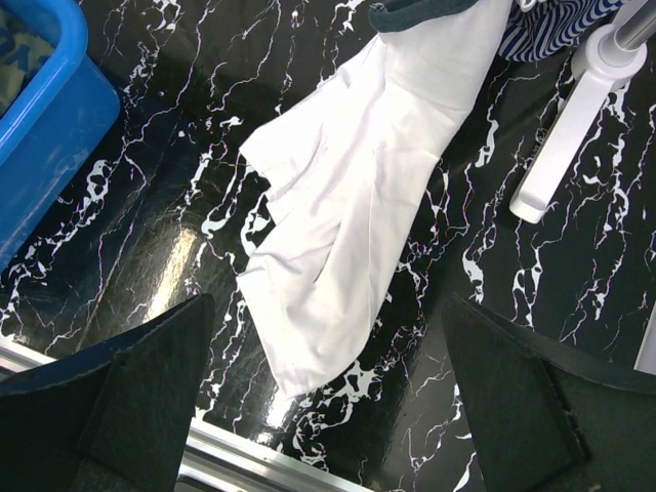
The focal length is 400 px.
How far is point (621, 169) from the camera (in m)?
0.40
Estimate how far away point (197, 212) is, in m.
0.40
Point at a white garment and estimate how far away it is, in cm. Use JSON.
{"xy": [346, 159], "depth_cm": 38.4}
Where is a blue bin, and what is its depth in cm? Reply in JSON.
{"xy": [59, 117], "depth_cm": 32.7}
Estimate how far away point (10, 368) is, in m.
0.40
